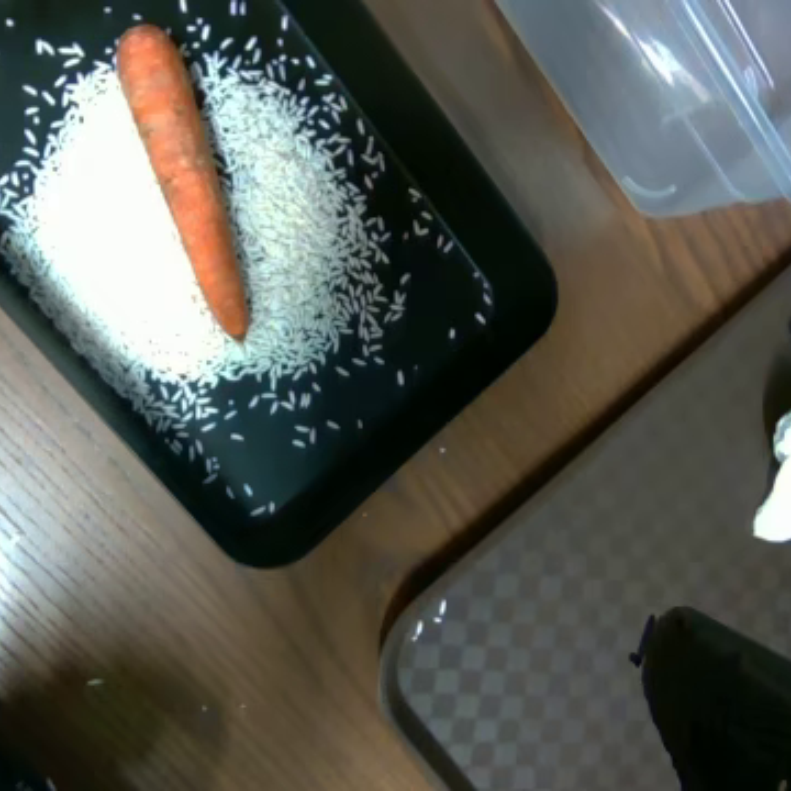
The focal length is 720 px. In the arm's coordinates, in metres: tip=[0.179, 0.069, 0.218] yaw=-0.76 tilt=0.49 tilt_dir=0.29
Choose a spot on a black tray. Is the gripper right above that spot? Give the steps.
Black tray: pixel (488, 277)
Where the gripper would land: (175, 454)
Error right in the picture: about 0.148 m
Error up in the picture: about 0.083 m
Picture right, in the arm's axes = (cos(yaw), sin(yaw)) = (cos(-0.76), sin(-0.76)) = (0.725, -0.689)
Picture up, in the arm's axes = (-sin(yaw), cos(yaw)) = (0.689, 0.725)
Move = error right * picture right + error up * picture up = 0.148 * (0.725, -0.689) + 0.083 * (0.689, 0.725) = (0.164, -0.042) m
Goal = tip + move = (0.179, 0.069) + (0.164, -0.042) = (0.343, 0.027) m
Length of the move = sqrt(0.164^2 + (-0.042)^2) = 0.169 m
Lined up (within 0.02 m)? 0.169 >= 0.02, so no
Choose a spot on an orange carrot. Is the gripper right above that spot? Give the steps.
Orange carrot: pixel (157, 86)
Where the gripper would land: (175, 454)
Error right in the picture: about -0.010 m
Error up in the picture: about 0.148 m
Picture right, in the arm's axes = (cos(yaw), sin(yaw)) = (cos(-0.76), sin(-0.76)) = (0.725, -0.689)
Picture up, in the arm's axes = (-sin(yaw), cos(yaw)) = (0.689, 0.725)
Move = error right * picture right + error up * picture up = -0.010 * (0.725, -0.689) + 0.148 * (0.689, 0.725) = (0.095, 0.114) m
Goal = tip + move = (0.179, 0.069) + (0.095, 0.114) = (0.274, 0.183) m
Length of the move = sqrt(0.095^2 + 0.114^2) = 0.148 m
Lined up (within 0.02 m)? 0.148 >= 0.02, so no
